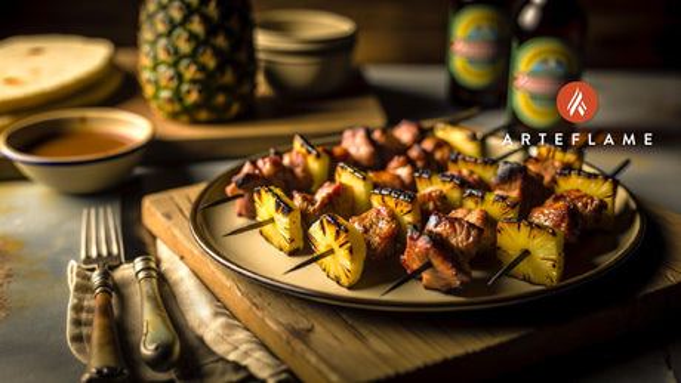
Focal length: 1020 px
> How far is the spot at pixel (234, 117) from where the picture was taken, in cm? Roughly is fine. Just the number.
107
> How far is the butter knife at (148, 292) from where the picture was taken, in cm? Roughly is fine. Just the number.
71
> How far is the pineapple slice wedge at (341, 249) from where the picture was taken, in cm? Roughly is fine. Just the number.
70
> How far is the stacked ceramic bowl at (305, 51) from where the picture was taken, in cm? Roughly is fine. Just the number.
109
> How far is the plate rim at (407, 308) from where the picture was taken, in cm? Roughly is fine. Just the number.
66
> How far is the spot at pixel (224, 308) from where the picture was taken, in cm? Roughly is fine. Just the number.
74
